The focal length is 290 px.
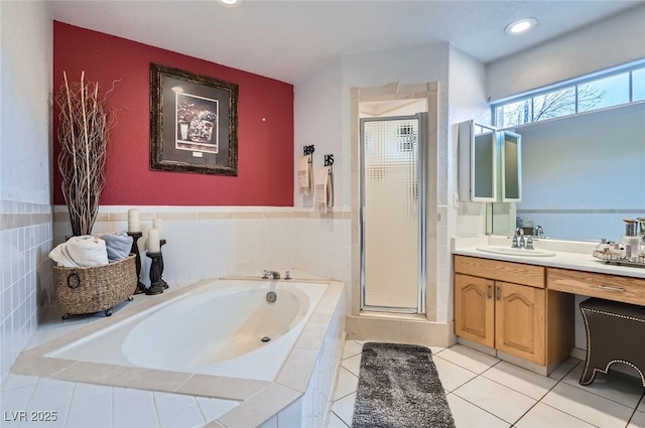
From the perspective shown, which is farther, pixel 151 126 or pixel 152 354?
pixel 151 126

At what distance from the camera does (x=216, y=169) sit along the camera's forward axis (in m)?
2.52

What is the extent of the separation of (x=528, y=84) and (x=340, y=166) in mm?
1656

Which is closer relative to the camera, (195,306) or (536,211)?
(195,306)

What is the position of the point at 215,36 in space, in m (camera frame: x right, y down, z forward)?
(-0.79, -1.30, 2.12)

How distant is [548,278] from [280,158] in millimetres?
2332

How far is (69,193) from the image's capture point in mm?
1812

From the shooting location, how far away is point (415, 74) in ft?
7.59

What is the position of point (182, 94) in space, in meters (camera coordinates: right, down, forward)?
(-1.14, -0.98, 2.36)

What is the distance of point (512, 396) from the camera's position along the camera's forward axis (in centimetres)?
169

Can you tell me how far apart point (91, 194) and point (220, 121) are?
3.71 ft

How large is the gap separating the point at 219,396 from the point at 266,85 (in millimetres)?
2625

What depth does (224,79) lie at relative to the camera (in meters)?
2.56

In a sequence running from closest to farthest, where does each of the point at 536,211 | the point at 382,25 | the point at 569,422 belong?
1. the point at 569,422
2. the point at 382,25
3. the point at 536,211

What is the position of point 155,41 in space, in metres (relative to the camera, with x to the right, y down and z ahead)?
(-1.26, -1.31, 2.19)

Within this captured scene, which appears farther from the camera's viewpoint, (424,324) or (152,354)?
(424,324)

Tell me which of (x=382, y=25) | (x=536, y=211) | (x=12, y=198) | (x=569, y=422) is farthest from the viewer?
(x=536, y=211)

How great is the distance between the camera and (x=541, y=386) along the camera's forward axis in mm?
1783

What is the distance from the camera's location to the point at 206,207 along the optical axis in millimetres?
2479

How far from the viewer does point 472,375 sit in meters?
1.90

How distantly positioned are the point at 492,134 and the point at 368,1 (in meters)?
1.52

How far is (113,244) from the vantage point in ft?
5.49

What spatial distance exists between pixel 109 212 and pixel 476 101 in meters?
3.06
